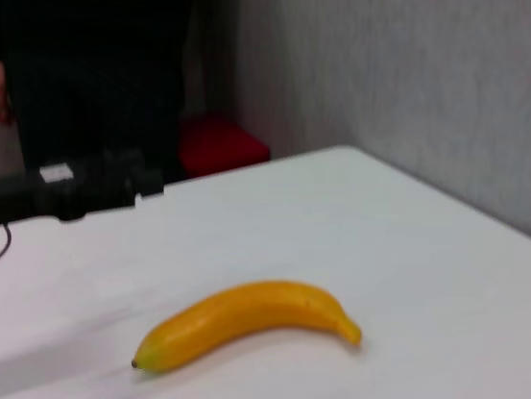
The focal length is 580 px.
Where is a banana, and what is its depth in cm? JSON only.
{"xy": [250, 308], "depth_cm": 51.1}
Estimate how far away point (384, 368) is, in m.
0.473
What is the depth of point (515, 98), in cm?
61.9
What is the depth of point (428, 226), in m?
0.685
